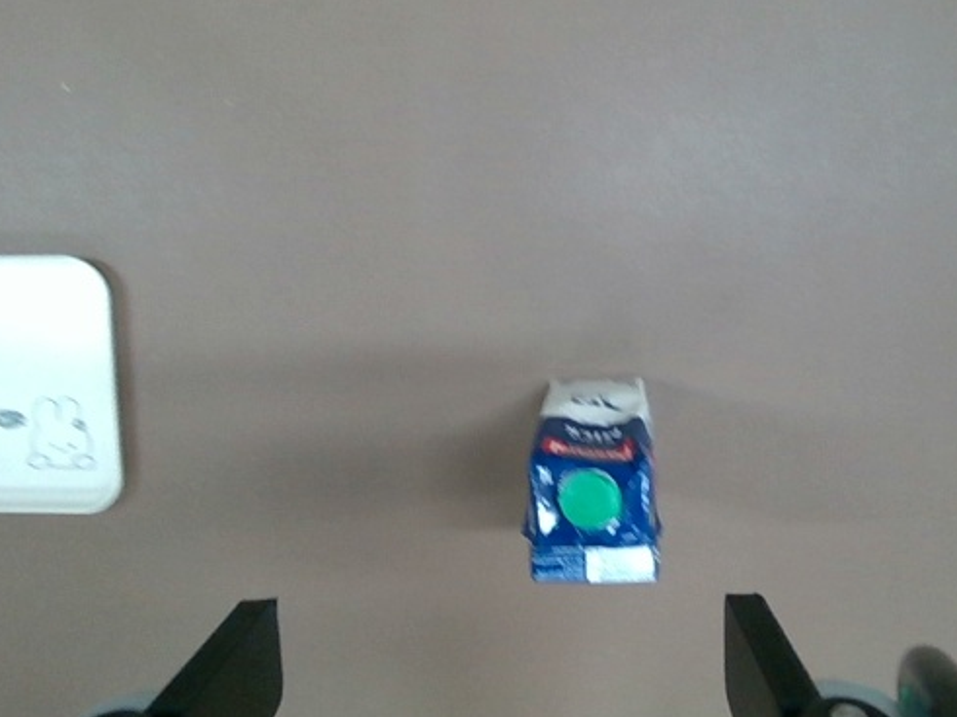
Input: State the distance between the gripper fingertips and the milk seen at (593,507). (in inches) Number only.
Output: 10.6
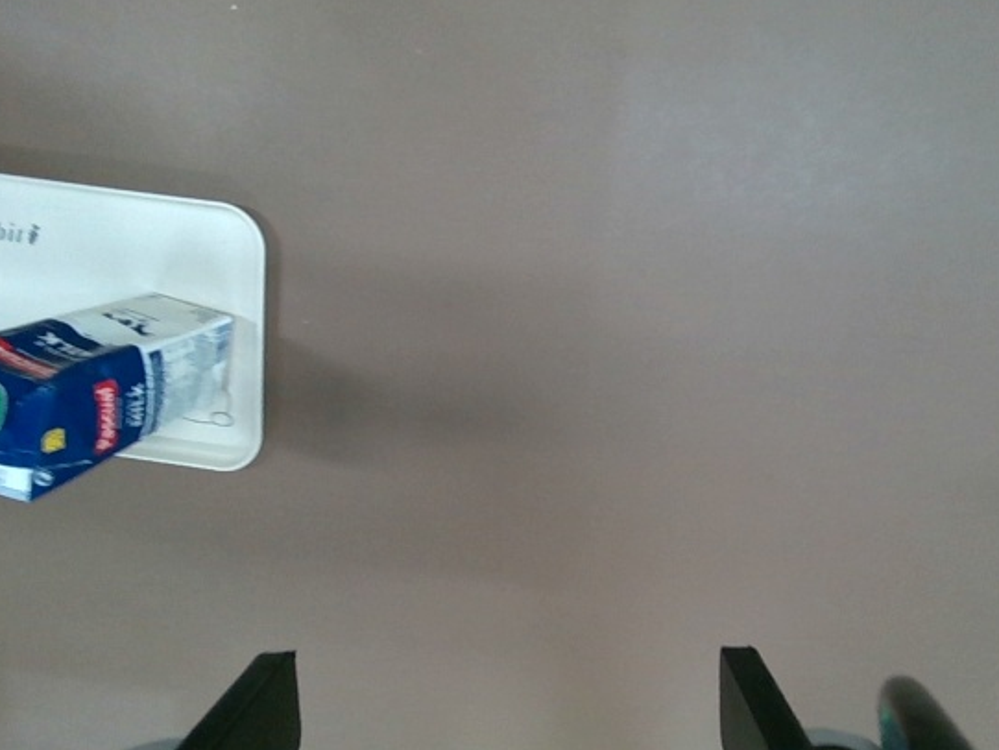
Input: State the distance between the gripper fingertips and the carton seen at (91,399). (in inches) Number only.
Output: 14.9
